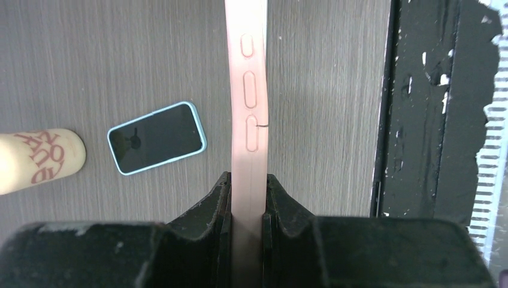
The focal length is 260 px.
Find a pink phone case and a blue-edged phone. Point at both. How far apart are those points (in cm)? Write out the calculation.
Pink phone case: pixel (244, 14), depth ~ 8.6 cm
Blue-edged phone: pixel (159, 138), depth ~ 37.8 cm
Offset in the image plane ~ 13.9 cm
Depth offset = 37.8 - 8.6 = 29.2 cm
Straight-line distance = sqrt(offset in the image plane**2 + depth offset**2) = sqrt(13.9**2 + 29.2**2) = 32.3 cm
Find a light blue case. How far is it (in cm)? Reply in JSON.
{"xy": [189, 104], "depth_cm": 35.9}
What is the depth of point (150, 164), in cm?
38.7
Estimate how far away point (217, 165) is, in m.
0.38
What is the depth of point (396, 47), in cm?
30.7
